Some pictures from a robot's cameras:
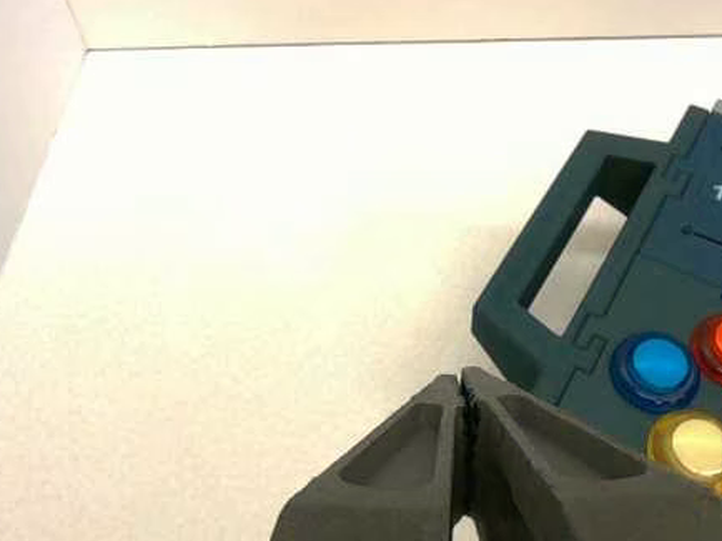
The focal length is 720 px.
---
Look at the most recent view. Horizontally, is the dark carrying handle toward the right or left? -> Right
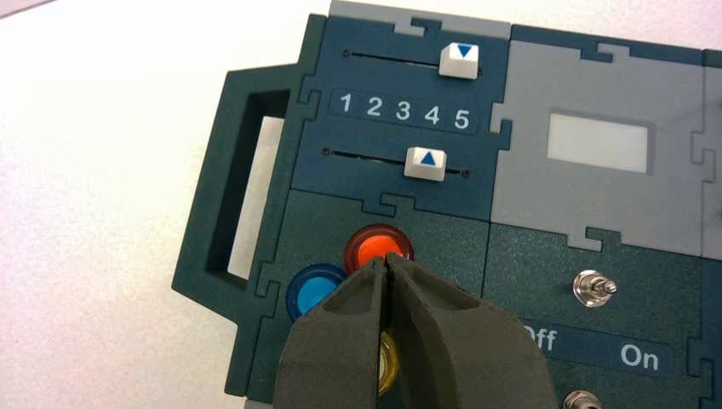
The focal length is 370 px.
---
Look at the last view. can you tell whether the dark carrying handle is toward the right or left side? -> Left
